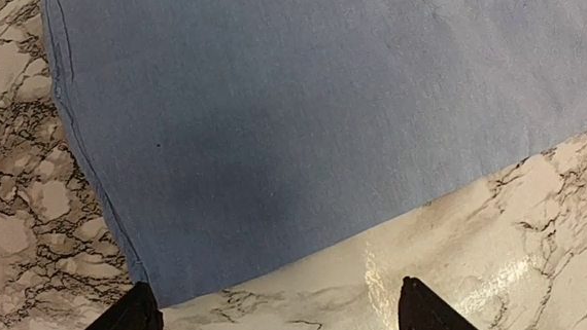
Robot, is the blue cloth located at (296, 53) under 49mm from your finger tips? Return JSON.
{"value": false}
